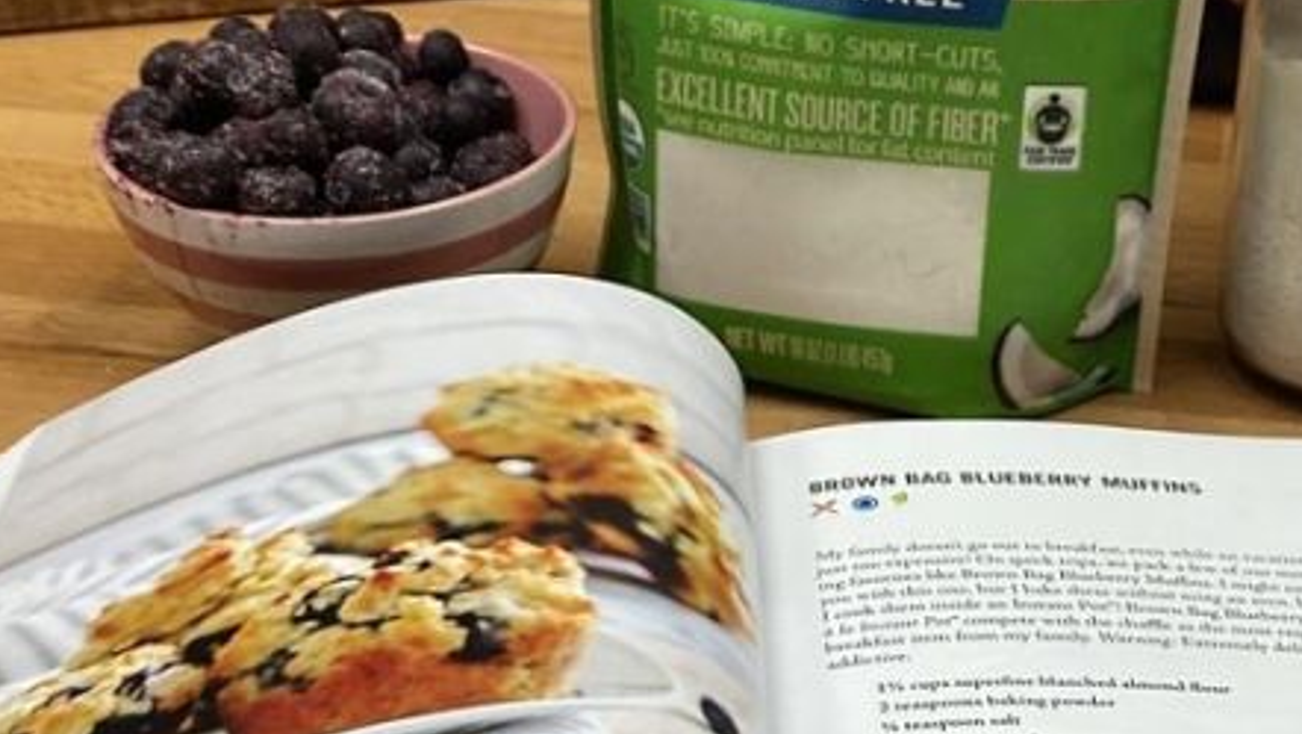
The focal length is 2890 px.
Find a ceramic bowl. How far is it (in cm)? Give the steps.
Pixel: (352, 246)
Endpoints: (145, 269), (567, 181)
Apparent span = √((567 - 145)² + (269 - 181)²) = 431 px
Actual span ≈ 10.2 cm
Depth = focal length · actual span / apparent span = 2890 · 10.2 / 431 = 68.4 cm
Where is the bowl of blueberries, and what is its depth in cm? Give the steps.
Pixel: (328, 160)
Endpoints: (101, 172), (569, 145)
Apparent span = √((569 - 101)² + (172 - 145)²) = 469 px
Actual span ≈ 11.3 cm
Depth = focal length · actual span / apparent span = 2890 · 11.3 / 469 = 69.6 cm
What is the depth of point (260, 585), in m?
0.574
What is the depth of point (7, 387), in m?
0.711
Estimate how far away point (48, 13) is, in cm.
89.1
